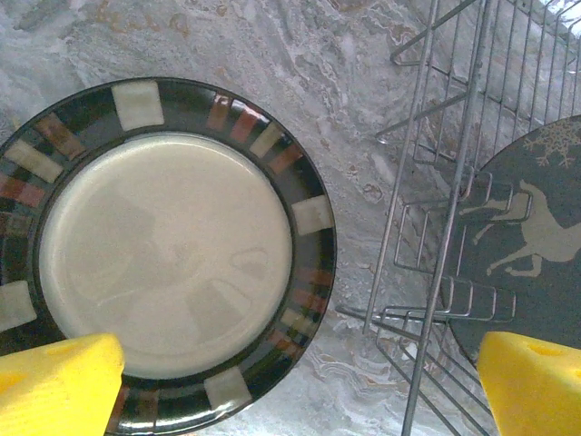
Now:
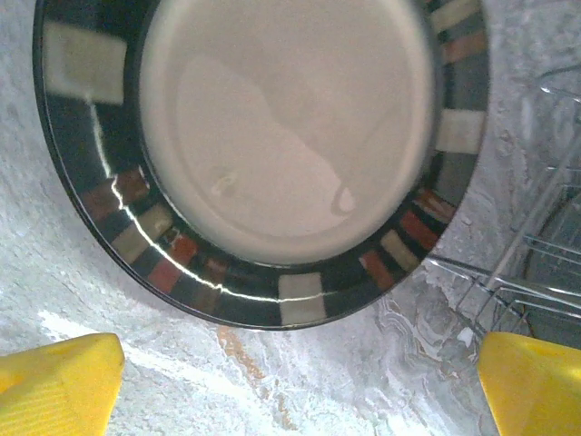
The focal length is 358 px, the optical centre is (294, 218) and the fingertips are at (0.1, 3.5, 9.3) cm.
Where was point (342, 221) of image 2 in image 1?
[243, 321]
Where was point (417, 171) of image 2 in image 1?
[290, 257]
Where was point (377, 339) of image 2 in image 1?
[323, 389]
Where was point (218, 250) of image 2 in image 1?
[149, 381]
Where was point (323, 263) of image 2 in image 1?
[238, 355]
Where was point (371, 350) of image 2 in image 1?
[322, 399]
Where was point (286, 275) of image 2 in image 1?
[209, 378]
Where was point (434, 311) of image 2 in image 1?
[368, 346]
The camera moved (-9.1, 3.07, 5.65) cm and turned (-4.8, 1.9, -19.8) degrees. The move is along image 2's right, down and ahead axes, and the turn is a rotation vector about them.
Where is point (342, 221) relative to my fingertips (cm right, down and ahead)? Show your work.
Match in image 1: (243, 321)
Lens distortion: small
With the camera's turn undone = (243, 321) rotated by (4.8, -1.9, 19.8) degrees = (206, 265)
Disparity in x = 206 − 342 = -136 px
Pixels from centre = 206 − 294 = -88 px
Depth = (focal length × move right − pixels from centre × move ahead) / disparity = (358 × (-9.1) − (-88) × 5.65) / (-136) = (-3257.8 − (-497.2)) / (-136) = -2760.6 / (-136) = 20.3 cm
Right of the camera = (x − centre x) × depth / focal length = (342 − 294) × 20.3 / 358 = 2.7 cm
Down from the camera = (y − centre y) × depth / focal length = (221 − 218) × 20.3 / 358 = 0.2 cm
Offset = (right, down, depth) − fingertips = (2.7, 0.2, 20.3) − (0.1, 3.5, 9.3) = (2.6, -3.3, 11.0) cm
Between the fingers? no
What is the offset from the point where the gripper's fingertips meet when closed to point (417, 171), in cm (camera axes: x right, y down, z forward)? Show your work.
Match in image 1: (290, 257)
Lens distortion: small
With the camera's turn undone = (290, 257) rotated by (4.8, -1.9, 19.8) degrees = (271, 222)
Disparity in x = 271 − 417 = -146 px
Pixels from centre = 271 − 294 = -23 px
Depth = (focal length × move right − pixels from centre × move ahead) / disparity = (358 × (-9.1) − (-23) × 5.65) / (-146) = (-3257.8 − (-129.95)) / (-146) = -3127.85 / (-146) = 21.4 cm
Right of the camera = (x − centre x) × depth / focal length = (417 − 294) × 21.4 / 358 = 7.4 cm
Down from the camera = (y − centre y) × depth / focal length = (171 − 218) × 21.4 / 358 = -2.8 cm
Offset = (right, down, depth) − fingertips = (7.4, -2.8, 21.4) − (0.1, 3.5, 9.3) = (7.3, -6.3, 12.1) cm
Between the fingers? no
